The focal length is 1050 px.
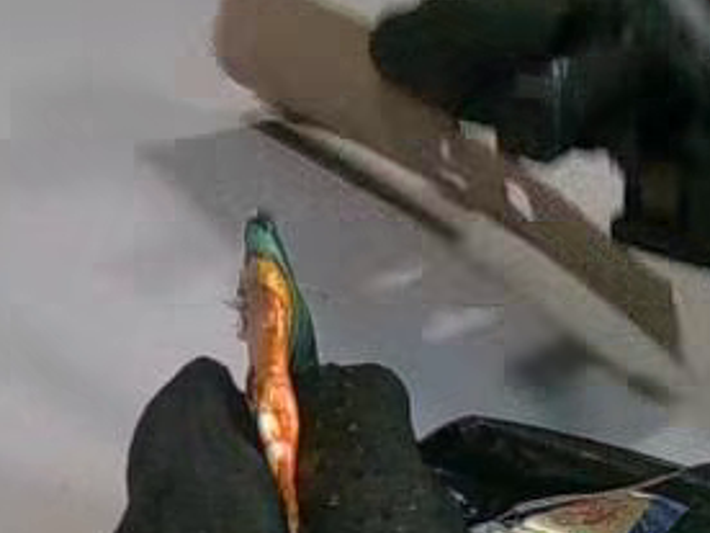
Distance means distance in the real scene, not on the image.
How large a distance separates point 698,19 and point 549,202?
158 millimetres

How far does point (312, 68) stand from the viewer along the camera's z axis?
0.297 m

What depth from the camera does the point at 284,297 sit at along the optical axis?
3.50 inches

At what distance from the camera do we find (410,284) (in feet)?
0.944

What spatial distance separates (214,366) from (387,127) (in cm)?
18.8

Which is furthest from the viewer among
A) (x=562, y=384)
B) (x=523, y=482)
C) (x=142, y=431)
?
(x=562, y=384)

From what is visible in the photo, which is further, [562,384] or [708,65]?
[562,384]

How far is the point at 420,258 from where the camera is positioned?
0.299 metres

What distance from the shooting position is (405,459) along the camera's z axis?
0.078 metres

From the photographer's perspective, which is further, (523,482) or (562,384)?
(562,384)

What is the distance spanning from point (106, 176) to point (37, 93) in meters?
0.052

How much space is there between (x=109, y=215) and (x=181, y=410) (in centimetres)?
20.5

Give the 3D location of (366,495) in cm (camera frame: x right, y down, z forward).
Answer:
(0.1, 1.6, 7.1)

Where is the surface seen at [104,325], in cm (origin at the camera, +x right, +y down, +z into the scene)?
(-5.9, 1.4, 24.2)

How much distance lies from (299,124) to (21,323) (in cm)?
14.1

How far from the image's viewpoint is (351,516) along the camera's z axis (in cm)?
6.9

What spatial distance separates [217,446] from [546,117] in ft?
0.448

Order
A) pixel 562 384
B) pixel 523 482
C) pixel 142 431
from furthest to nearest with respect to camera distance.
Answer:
pixel 562 384 > pixel 523 482 > pixel 142 431

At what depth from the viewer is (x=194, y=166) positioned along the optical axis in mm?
312

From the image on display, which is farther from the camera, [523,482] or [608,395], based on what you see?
[608,395]

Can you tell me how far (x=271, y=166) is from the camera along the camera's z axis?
0.322 metres

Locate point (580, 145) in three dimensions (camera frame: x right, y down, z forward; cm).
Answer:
(4.0, -2.2, 20.2)

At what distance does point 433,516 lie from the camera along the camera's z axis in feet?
0.235
